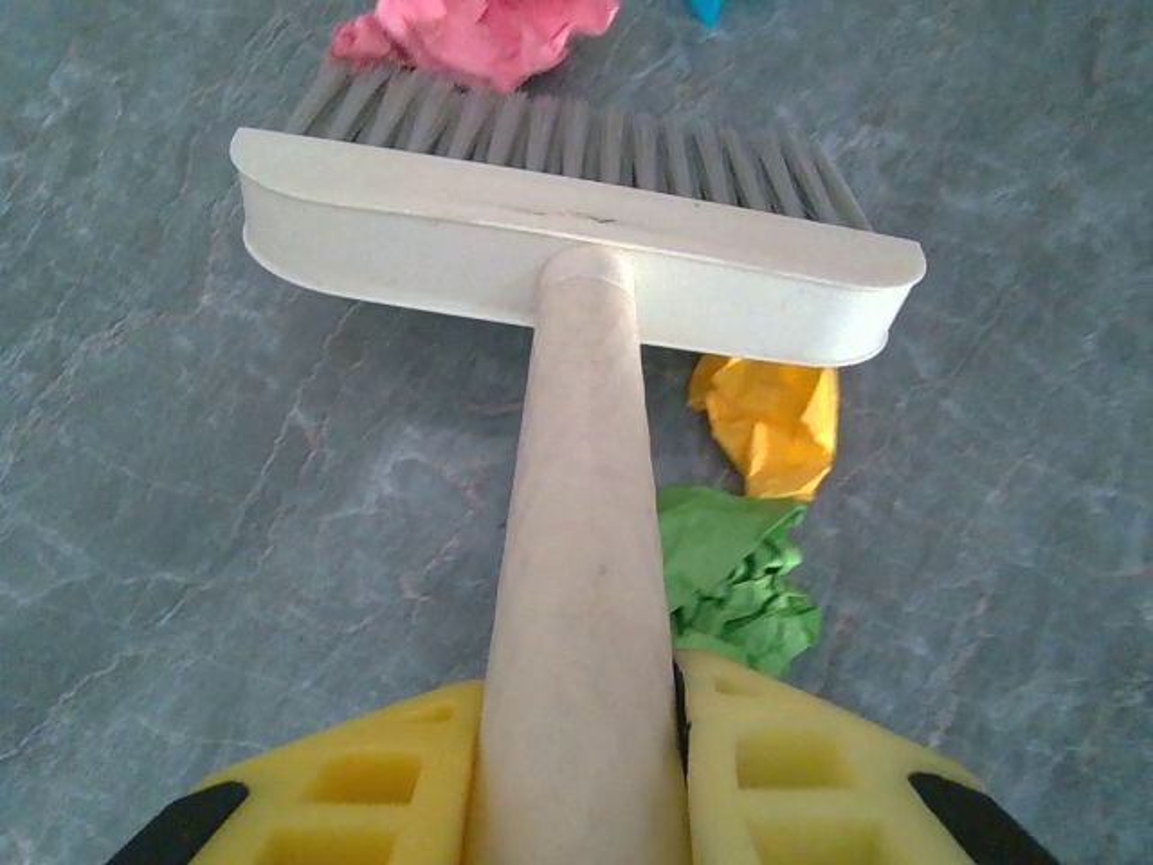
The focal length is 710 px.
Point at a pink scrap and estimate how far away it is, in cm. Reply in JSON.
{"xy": [478, 36], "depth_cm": 21.9}
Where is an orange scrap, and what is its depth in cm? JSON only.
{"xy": [773, 424], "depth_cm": 20.3}
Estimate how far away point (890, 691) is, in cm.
20.5
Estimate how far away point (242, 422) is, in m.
0.200
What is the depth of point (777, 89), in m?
0.247
